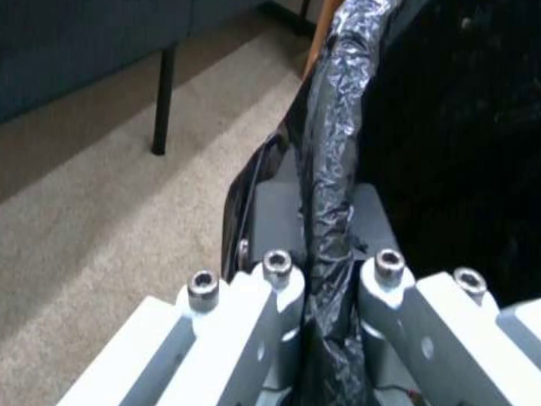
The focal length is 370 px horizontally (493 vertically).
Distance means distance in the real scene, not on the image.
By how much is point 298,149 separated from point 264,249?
1.43 inches

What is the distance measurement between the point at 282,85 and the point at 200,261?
64.2 cm

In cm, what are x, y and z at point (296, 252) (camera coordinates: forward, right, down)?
(9.8, 0.7, 1.0)

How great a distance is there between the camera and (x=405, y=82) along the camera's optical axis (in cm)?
16.7

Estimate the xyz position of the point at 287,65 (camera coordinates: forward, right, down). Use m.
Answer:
(1.224, 0.058, -0.349)

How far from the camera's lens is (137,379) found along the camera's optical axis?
6.9cm

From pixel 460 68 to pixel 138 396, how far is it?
0.562 feet

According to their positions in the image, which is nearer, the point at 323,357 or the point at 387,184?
the point at 323,357

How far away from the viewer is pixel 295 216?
0.351 feet

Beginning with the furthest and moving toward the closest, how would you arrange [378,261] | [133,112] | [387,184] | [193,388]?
[133,112] → [387,184] → [378,261] → [193,388]

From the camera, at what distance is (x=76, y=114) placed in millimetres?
705

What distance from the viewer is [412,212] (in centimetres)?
21.6

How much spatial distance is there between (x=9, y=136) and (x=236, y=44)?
0.733 meters

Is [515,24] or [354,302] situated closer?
[354,302]

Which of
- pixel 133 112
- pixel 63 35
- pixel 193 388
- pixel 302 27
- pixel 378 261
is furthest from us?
pixel 302 27

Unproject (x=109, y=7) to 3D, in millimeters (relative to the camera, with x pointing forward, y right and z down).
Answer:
(415, -186, -169)

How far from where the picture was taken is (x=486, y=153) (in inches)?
7.74

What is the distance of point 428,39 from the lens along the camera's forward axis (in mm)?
154

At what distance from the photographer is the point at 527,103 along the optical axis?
181 mm

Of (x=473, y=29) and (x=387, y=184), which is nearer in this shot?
(x=473, y=29)

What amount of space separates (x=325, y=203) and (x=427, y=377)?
0.038 m

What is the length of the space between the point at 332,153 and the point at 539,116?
14.7cm

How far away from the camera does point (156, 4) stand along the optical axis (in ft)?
1.631
